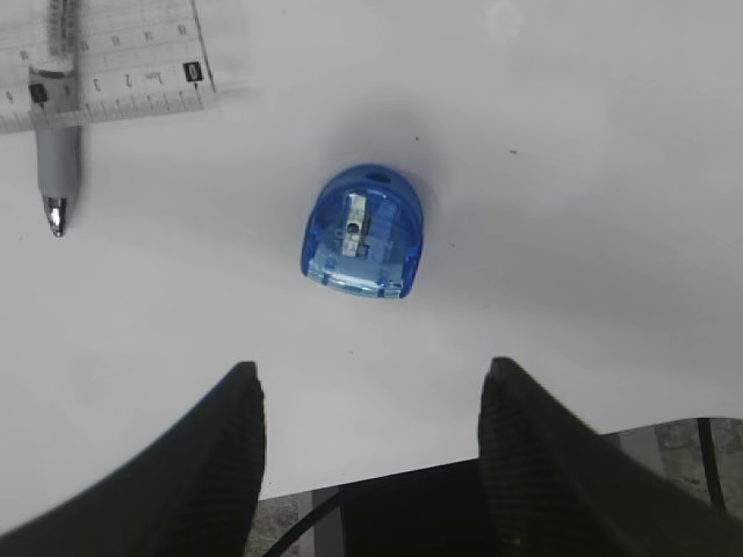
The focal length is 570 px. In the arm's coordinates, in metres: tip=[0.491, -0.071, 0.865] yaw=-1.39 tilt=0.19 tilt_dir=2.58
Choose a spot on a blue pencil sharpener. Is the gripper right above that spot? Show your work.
Blue pencil sharpener: pixel (362, 248)
Going straight down, the gripper lands at: (389, 244)
Gap right in the picture ≈ -0.008 m
Gap up in the picture ≈ -0.002 m
Picture right, in the arm's axes = (cos(yaw), sin(yaw)) = (cos(-1.39), sin(-1.39)) = (0.180, -0.984)
Picture up, in the arm's axes = (-sin(yaw), cos(yaw)) = (0.984, 0.180)
Move = gap right × picture right + gap up × picture up = -0.008 × (0.180, -0.984) + (-0.002) × (0.984, 0.180) = (-0.003, 0.008) m
Target = tip + move = (0.491, -0.071) + (-0.003, 0.008) = (0.488, -0.063) m
Distance to move = √((-0.003)² + 0.008²) = 0.009 m
Lined up (within 0.02 m)? 0.009 < 0.02, so yes
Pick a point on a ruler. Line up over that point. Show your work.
Ruler: pixel (141, 51)
Going straight down, the gripper lands at: (389, 244)
Gap right in the picture ≈ -0.069 m
Gap up in the picture ≈ 0.050 m
Picture right, in the arm's axes = (cos(yaw), sin(yaw)) = (cos(-1.39), sin(-1.39)) = (0.180, -0.984)
Picture up, in the arm's axes = (-sin(yaw), cos(yaw)) = (0.984, 0.180)
Move = gap right × picture right + gap up × picture up = -0.069 × (0.180, -0.984) + 0.050 × (0.984, 0.180) = (0.037, 0.077) m
Target = tip + move = (0.491, -0.071) + (0.037, 0.077) = (0.528, 0.006) m
Distance to move = √(0.037² + 0.077²) = 0.085 m
Lined up already (within 0.02 m)? 0.085 ≥ 0.02, so no
